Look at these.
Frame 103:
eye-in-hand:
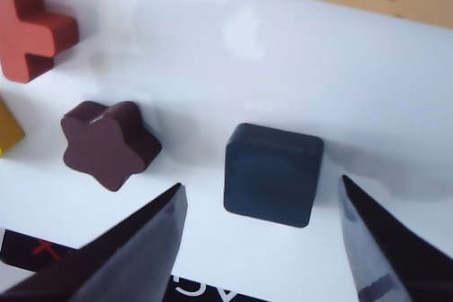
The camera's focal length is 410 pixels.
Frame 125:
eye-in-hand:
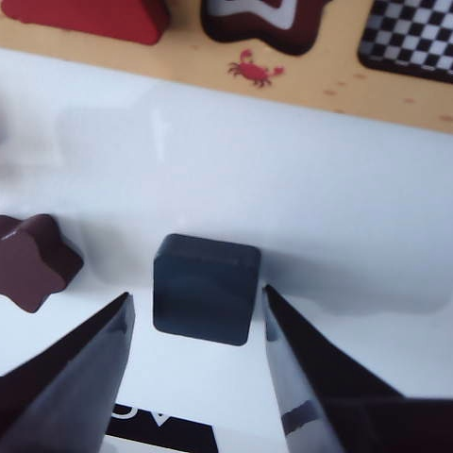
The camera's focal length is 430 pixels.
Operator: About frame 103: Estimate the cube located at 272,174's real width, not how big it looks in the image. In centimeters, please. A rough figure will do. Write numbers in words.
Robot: Three centimetres.
